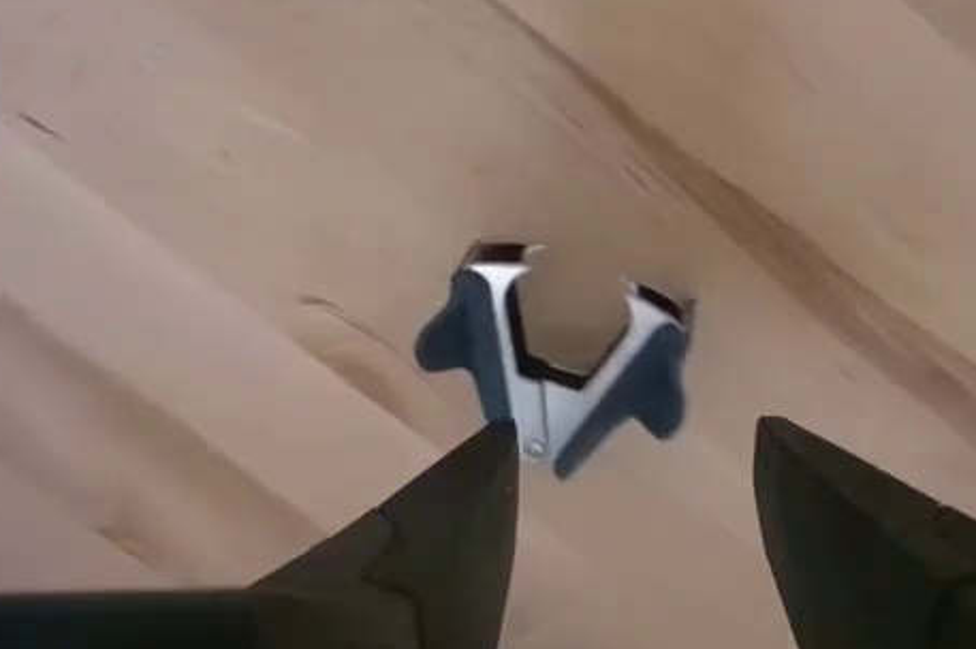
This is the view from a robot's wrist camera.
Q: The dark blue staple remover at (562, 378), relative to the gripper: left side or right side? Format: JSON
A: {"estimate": "left"}
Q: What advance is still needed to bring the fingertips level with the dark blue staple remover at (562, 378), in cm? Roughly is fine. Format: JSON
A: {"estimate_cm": 4}
